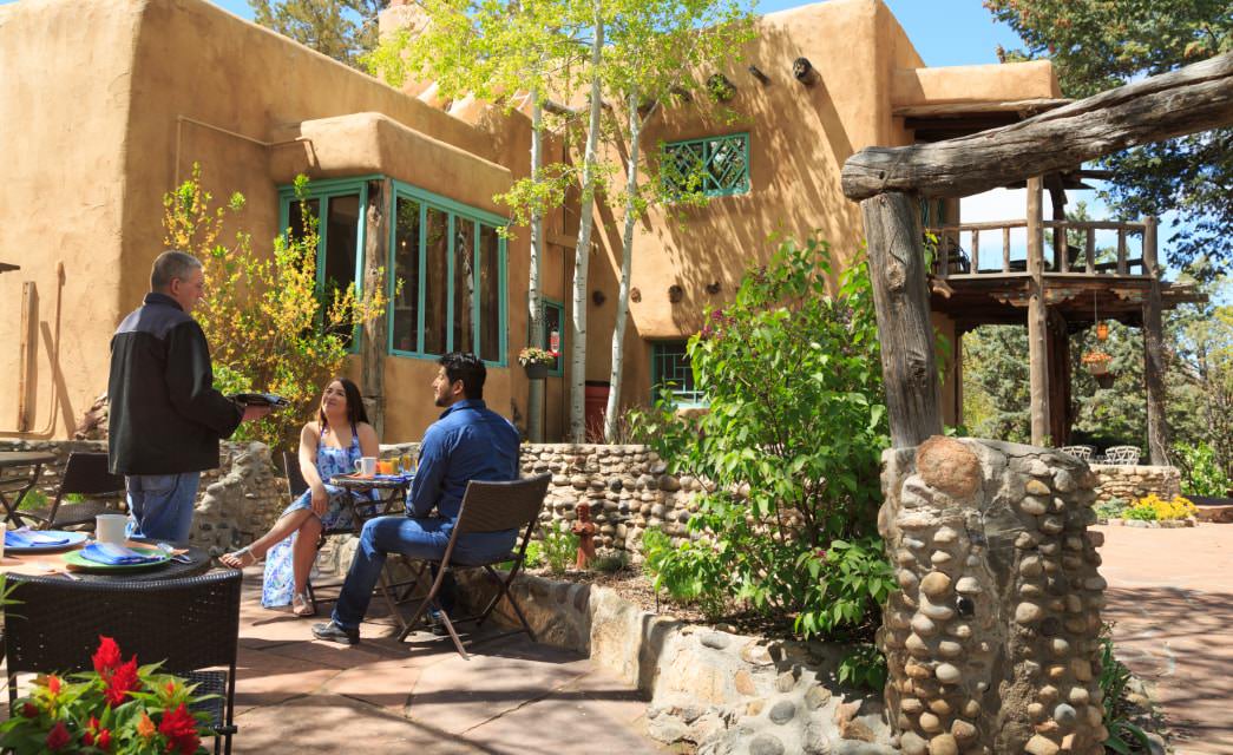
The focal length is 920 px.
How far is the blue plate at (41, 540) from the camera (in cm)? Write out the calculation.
Edge pixels: (5, 540), (87, 540)
Real span ≈ 27.7 cm
Apparent span = 87 - 5 = 82 px
Distance = focal length × real span / apparent span = 920 × 27.7 / 82 = 310.8 cm
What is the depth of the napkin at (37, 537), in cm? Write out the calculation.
Edge pixels: (5, 537), (69, 538)
Real span ≈ 21.8 cm
Apparent span = √((69 - 5)² + (538 - 537)²) = 64 px
Distance = focal length × real span / apparent span = 920 × 21.8 / 64 = 313.4 cm
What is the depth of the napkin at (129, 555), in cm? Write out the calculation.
Edge pixels: (79, 551), (168, 559)
Real span ≈ 27.5 cm
Apparent span = √((168 - 79)² + (559 - 551)²) = 89 px
Distance = focal length × real span / apparent span = 920 × 27.5 / 89 = 284.3 cm
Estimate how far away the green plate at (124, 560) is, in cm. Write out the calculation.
Edge pixels: (64, 558), (172, 558)
Real span ≈ 32.2 cm
Apparent span = 172 - 64 = 108 px
Distance = focal length × real span / apparent span = 920 × 32.2 / 108 = 274.3 cm
